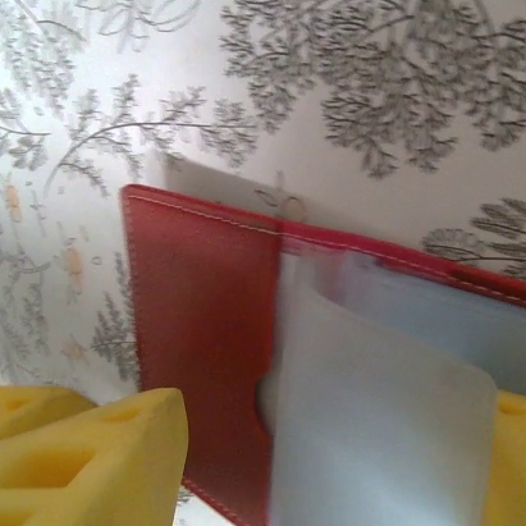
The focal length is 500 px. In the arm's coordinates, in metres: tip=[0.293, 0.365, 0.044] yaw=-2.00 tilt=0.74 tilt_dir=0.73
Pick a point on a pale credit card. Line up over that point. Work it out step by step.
Pale credit card: pixel (384, 424)
Going straight down, the gripper lands at: (376, 369)
Error right in the picture ≈ 0.002 m
Error up in the picture ≈ -0.012 m
Picture right, in the arm's axes = (cos(yaw), sin(yaw)) = (cos(-2.00), sin(-2.00)) = (-0.416, -0.909)
Picture up, in the arm's axes = (-sin(yaw), cos(yaw)) = (0.909, -0.416)
Move = error right × picture right + error up × picture up = 0.002 × (-0.416, -0.909) + (-0.012) × (0.909, -0.416) = (-0.012, 0.003) m
New position = tip + move = (0.293, 0.365) + (-0.012, 0.003) = (0.281, 0.368) m
Length of the move = √((-0.012)² + 0.003²) = 0.012 m
Lined up already (within 0.02 m)? 0.012 < 0.02, so yes
